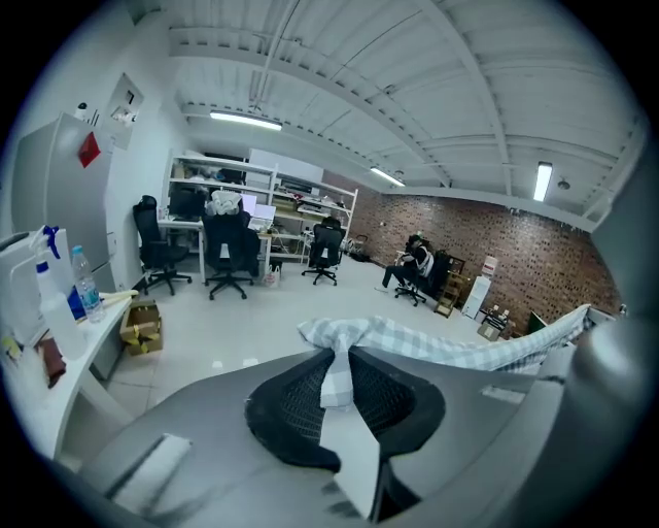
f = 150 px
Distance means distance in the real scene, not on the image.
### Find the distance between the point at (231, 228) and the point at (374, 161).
366 cm

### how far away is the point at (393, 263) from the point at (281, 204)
349 cm

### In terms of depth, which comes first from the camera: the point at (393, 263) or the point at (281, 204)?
the point at (281, 204)

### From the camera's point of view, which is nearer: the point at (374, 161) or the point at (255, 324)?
the point at (255, 324)

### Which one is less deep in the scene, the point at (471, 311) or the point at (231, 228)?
the point at (231, 228)

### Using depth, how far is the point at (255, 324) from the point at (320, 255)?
144 cm

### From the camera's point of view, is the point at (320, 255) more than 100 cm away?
yes

